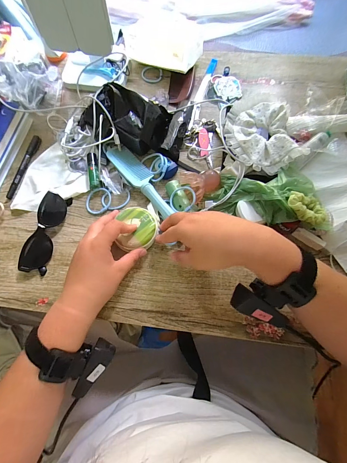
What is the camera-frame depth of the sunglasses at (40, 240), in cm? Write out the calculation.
Opposite edges: (56, 193), (27, 272)
Physical span parallel to the image plane ≈ 14.3 cm
Span in pixels = √((56 - 27)² + (272 - 193)²) = 84 px
Focal length ≈ 240 px
Distance = focal length × physical span / span in pixels = 240 × 14.3 / 84 = 40.9 cm
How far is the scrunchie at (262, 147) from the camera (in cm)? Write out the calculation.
Opposite edges: (243, 111), (275, 174)
Physical span parallel to the image plane ≈ 12.1 cm
Span in pixels = √((275 - 243)² + (174 - 111)²) = 71 px
Distance = focal length × physical span / span in pixels = 240 × 12.1 / 71 = 40.9 cm
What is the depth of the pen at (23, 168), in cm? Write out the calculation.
Opposite edges: (38, 136), (8, 201)
Physical span parallel to the image plane ≈ 13.8 cm
Span in pixels = √((38 - 8)² + (201 - 136)²) = 72 px
Distance = focal length × physical span / span in pixels = 240 × 13.8 / 72 = 46.0 cm
